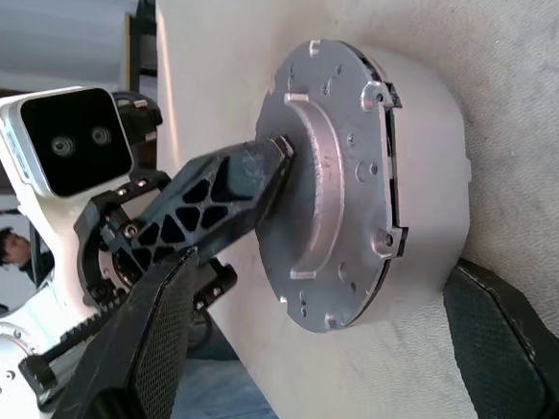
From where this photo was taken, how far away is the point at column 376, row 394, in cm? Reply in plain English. The estimated depth of the point at column 376, row 394 from the camera is 14.5 centimetres.
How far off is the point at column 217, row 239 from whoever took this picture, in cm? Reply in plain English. The depth of the point at column 217, row 239 is 12.0 centimetres.
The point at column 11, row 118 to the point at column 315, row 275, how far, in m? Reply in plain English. The direct distance between the point at column 11, row 118 and the point at column 315, row 275 works out to 0.124 metres.
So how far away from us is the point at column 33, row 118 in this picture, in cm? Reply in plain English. Seen from the camera, the point at column 33, row 118 lies at a depth of 13.8 centimetres.
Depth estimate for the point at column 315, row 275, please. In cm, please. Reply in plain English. In this image, the depth of the point at column 315, row 275 is roughly 11.4 centimetres.
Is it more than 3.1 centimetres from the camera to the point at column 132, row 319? Yes.
